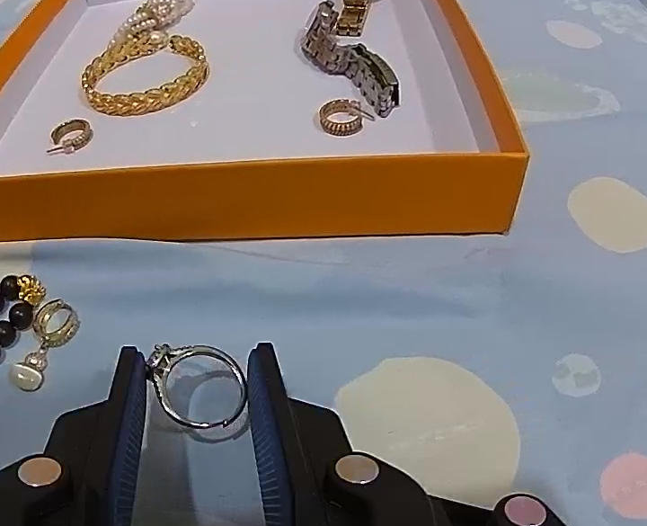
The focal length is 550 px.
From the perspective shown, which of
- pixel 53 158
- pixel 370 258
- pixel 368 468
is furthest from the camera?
pixel 53 158

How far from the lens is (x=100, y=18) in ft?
0.942

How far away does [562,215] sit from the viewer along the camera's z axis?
0.573ft

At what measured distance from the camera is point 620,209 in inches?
6.88

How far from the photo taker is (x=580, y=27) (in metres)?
0.254

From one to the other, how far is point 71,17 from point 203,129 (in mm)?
150

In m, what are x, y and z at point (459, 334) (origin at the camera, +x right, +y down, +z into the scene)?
(0.038, 0.020, 0.150)

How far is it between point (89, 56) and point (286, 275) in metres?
0.183

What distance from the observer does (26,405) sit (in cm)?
13.9

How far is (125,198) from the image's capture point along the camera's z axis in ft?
0.522

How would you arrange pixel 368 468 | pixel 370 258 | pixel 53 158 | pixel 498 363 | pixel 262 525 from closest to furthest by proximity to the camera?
1. pixel 368 468
2. pixel 262 525
3. pixel 498 363
4. pixel 370 258
5. pixel 53 158

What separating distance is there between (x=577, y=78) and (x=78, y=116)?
0.745 feet

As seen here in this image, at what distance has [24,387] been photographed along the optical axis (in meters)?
0.142

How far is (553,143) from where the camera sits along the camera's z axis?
19.6cm

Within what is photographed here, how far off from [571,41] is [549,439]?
7.92 inches

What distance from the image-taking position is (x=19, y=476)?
7.0 centimetres

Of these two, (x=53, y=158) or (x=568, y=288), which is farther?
(x=53, y=158)

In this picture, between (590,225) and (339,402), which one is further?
(590,225)

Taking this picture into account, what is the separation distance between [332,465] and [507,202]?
10.6cm

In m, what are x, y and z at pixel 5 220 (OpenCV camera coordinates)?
(-0.107, -0.014, 0.167)

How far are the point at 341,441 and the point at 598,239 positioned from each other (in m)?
0.120

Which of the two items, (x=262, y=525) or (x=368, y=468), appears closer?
(x=368, y=468)

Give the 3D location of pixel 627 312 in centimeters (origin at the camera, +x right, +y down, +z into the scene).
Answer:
(9.3, 1.6, 15.0)
